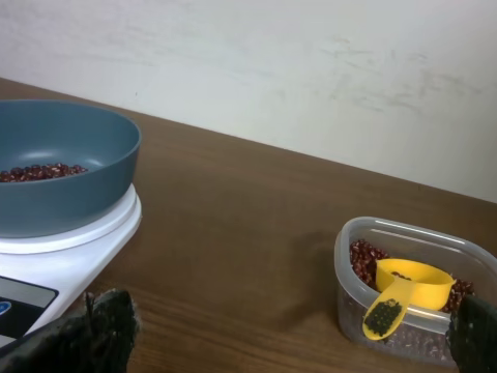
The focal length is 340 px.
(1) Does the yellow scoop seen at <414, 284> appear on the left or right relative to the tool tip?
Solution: right
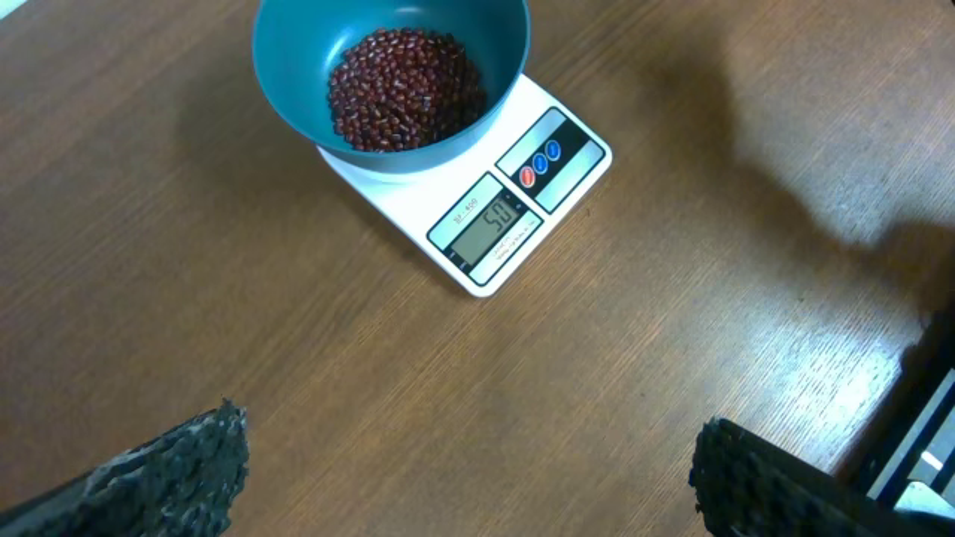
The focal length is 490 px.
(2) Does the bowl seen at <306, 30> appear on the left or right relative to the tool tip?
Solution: left
